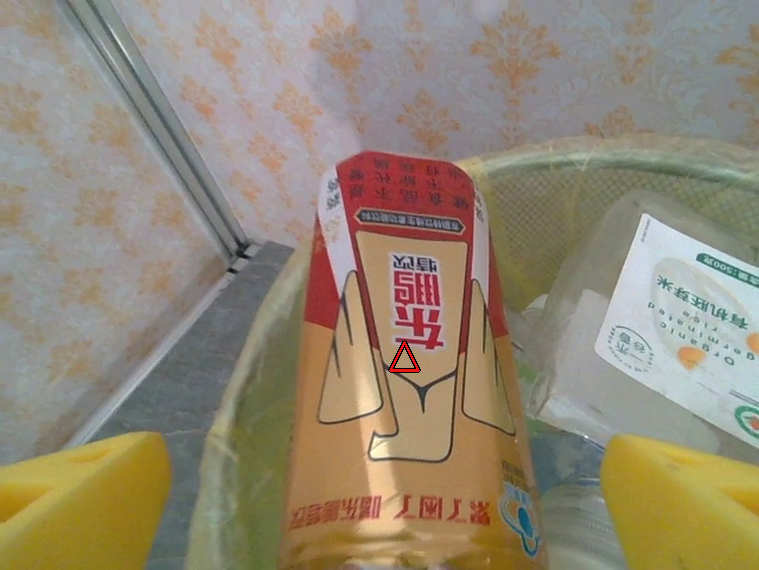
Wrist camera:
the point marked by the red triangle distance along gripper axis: 2.9 cm
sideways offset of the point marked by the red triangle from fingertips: Right 0.5 cm
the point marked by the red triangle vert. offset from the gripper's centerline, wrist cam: Up 0.3 cm
